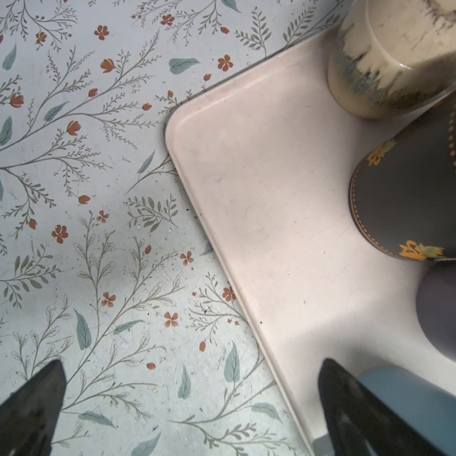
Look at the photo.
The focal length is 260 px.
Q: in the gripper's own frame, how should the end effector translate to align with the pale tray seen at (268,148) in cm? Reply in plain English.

Lining up the fingers on the pale tray means moving them 7.6 centimeters to the right and 4.0 centimeters up.

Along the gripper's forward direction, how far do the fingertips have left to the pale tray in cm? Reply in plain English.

For the fingertips to be even with the pale tray, the arm must advance 19.4 centimeters.

